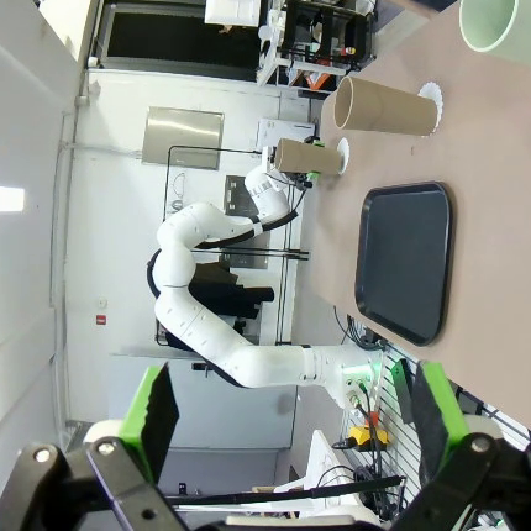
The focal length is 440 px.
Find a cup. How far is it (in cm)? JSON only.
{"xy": [295, 157], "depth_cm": 110.3}
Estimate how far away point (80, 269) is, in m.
4.58
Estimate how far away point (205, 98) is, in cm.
457.7
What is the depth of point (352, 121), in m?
0.65
